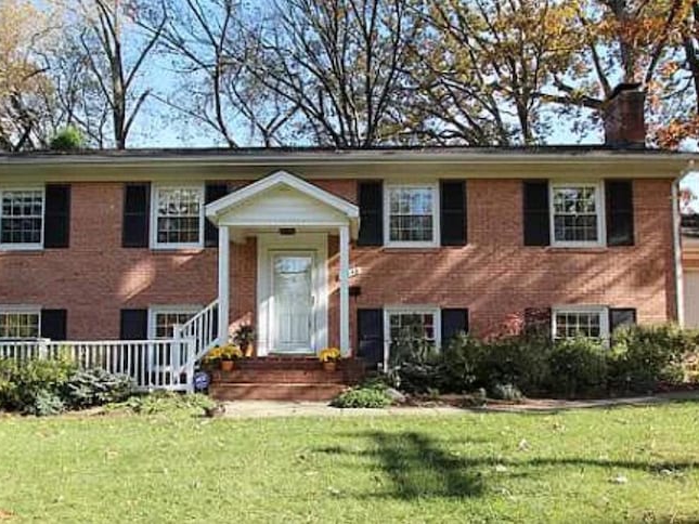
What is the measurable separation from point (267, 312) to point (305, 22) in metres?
15.3

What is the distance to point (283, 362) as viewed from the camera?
12.8 meters

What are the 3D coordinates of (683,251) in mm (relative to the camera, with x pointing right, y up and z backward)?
(6743, 208, -15405)

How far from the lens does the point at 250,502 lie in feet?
17.6

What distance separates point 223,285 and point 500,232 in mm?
5373

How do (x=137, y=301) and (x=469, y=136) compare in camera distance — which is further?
(x=469, y=136)

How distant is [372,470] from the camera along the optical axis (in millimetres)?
6373

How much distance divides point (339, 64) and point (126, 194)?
43.7 feet

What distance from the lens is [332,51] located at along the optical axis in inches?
1042

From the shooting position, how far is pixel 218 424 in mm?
9228

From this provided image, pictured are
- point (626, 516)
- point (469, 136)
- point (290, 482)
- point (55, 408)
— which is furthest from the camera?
point (469, 136)

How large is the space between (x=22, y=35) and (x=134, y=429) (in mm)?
23458

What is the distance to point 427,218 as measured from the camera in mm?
14867

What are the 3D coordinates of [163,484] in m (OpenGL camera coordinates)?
(-1.44, -1.72, -5.95)

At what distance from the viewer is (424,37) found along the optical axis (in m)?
26.5

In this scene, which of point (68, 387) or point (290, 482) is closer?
point (290, 482)

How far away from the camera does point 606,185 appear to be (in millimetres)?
14760

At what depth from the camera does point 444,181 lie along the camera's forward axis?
14833 mm

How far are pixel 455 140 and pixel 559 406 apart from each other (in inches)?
730

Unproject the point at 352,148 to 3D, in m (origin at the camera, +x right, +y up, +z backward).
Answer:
(0.07, 2.35, -15.88)

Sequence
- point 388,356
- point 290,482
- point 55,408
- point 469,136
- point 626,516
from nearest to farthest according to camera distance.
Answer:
point 626,516
point 290,482
point 55,408
point 388,356
point 469,136

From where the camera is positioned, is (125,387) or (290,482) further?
(125,387)

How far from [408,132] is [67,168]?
15.3 metres
